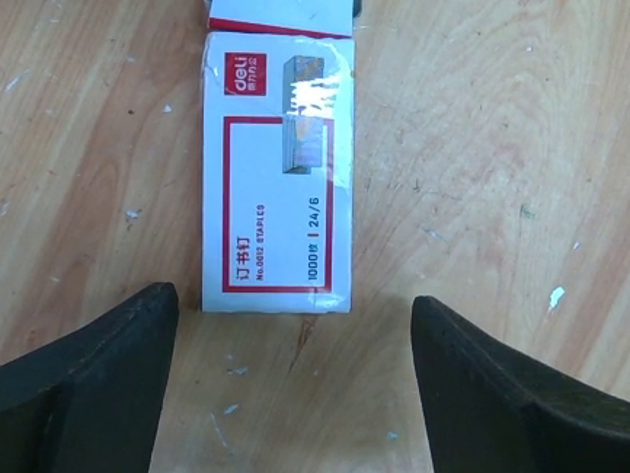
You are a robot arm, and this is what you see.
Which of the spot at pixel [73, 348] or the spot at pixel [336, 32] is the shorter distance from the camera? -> the spot at pixel [73, 348]
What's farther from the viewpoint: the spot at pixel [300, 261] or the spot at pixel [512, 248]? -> the spot at pixel [512, 248]
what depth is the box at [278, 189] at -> 0.139 m
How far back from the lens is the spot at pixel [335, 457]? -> 0.158 m
